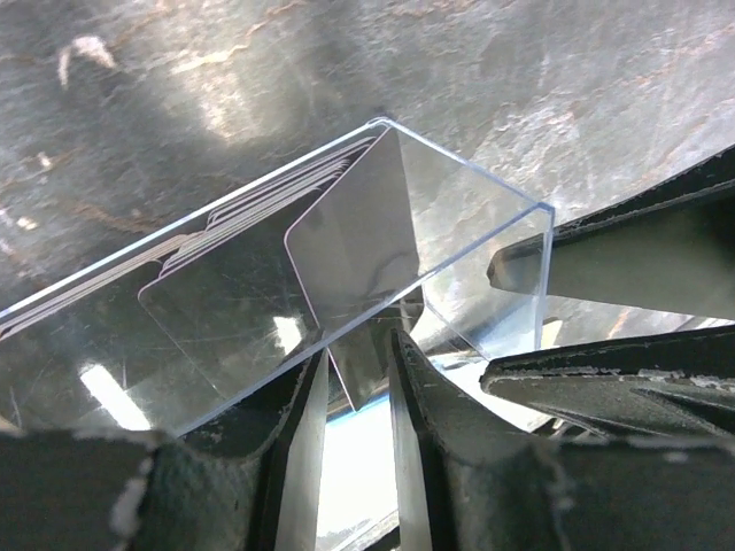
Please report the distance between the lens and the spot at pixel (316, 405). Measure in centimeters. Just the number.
10.1
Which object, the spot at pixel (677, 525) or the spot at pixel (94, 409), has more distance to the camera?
spot at pixel (94, 409)
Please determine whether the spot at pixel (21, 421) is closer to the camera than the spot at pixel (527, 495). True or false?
false
